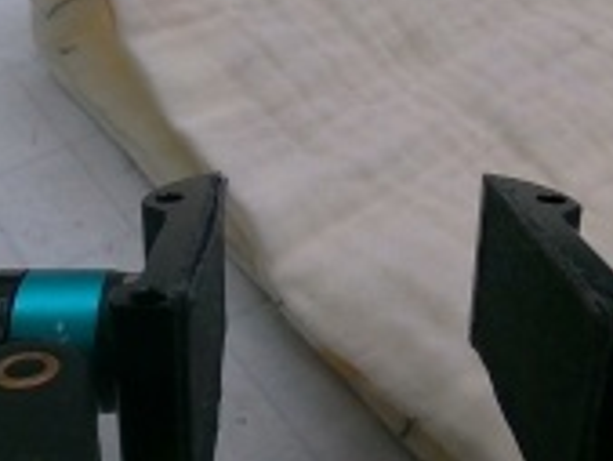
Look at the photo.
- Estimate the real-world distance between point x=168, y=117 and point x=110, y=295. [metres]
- 0.080 m
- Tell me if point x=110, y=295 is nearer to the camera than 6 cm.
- no
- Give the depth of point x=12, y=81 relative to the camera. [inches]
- 6.3 in
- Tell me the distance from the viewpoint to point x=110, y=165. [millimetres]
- 152 mm
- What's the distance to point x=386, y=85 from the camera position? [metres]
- 0.181 m
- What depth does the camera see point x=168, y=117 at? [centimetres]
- 14.7 cm
